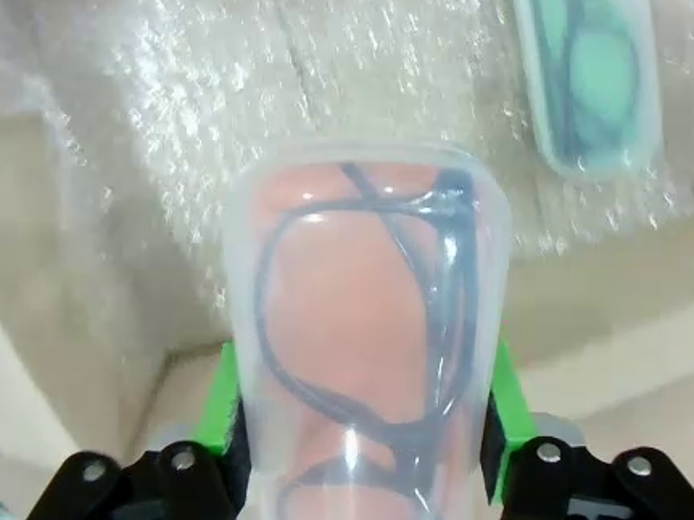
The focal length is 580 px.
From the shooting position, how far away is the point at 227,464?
0.354 ft

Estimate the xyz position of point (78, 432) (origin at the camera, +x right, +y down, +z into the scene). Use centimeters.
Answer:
(-11.5, 7.3, 22.3)

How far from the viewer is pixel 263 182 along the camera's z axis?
118 millimetres

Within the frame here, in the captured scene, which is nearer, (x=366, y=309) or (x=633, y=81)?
(x=366, y=309)

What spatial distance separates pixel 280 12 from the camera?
0.814ft

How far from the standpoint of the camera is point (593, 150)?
25.2 centimetres

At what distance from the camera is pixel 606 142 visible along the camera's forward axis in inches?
9.84

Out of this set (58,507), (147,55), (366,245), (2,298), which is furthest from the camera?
(147,55)

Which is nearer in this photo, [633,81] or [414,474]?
[414,474]

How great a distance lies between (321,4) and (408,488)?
0.21 m

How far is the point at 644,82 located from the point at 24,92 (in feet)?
0.95

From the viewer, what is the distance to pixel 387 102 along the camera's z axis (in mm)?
265

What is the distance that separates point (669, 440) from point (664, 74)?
0.873 feet

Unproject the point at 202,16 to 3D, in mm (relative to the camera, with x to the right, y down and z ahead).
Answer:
(-69, -111, 247)

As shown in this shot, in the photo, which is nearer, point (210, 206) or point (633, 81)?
point (633, 81)

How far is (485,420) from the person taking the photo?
0.413 ft

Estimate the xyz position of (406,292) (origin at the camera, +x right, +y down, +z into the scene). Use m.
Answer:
(0.012, 0.007, 0.119)

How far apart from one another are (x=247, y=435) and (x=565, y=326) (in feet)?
0.51

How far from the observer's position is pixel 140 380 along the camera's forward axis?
0.28 meters

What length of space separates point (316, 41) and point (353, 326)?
17.5 cm

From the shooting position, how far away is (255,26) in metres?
0.25

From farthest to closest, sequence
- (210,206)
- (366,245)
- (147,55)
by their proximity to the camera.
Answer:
(210,206)
(147,55)
(366,245)

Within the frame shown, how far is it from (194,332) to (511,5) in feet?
0.78
